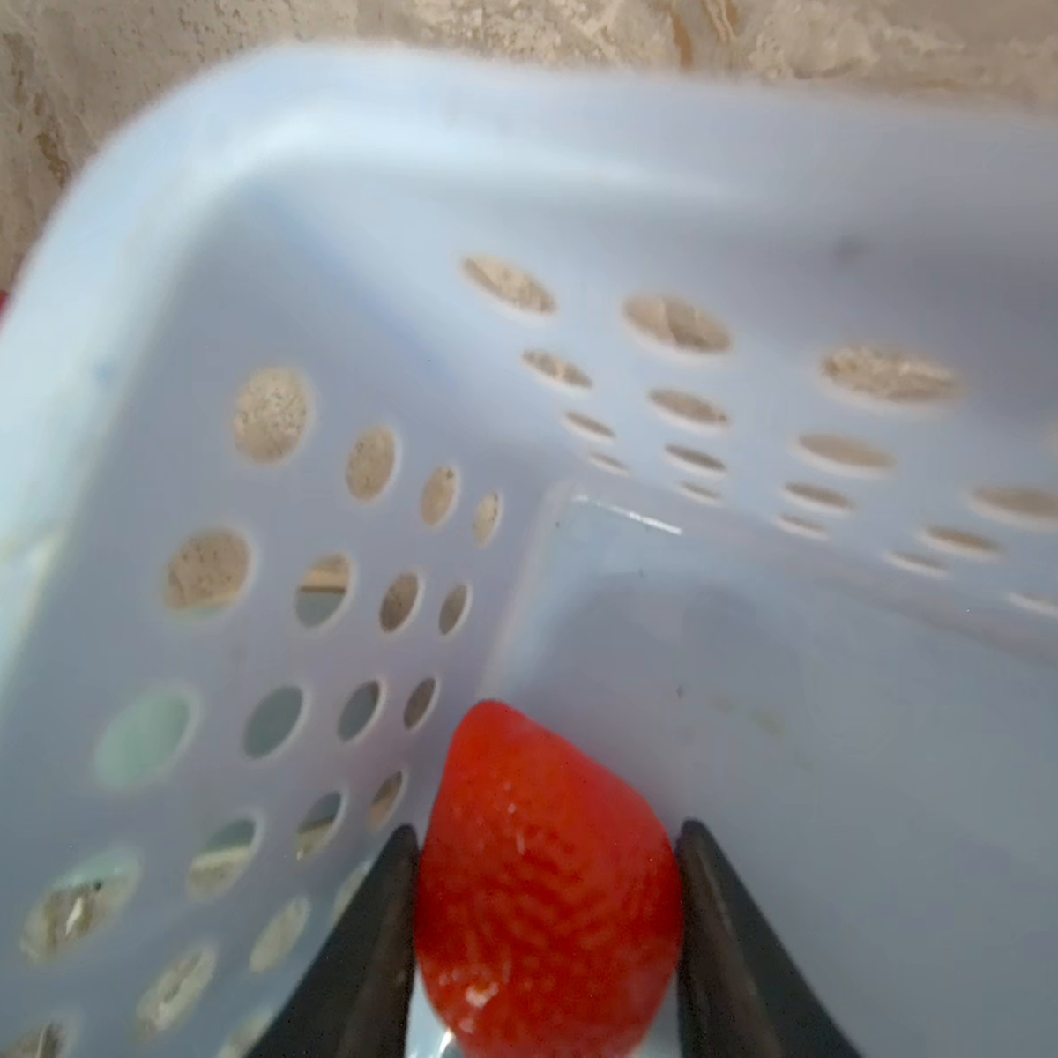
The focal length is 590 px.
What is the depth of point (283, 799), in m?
0.074
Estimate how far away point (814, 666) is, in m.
0.097
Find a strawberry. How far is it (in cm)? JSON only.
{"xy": [548, 879], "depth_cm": 7.5}
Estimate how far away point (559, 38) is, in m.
0.137
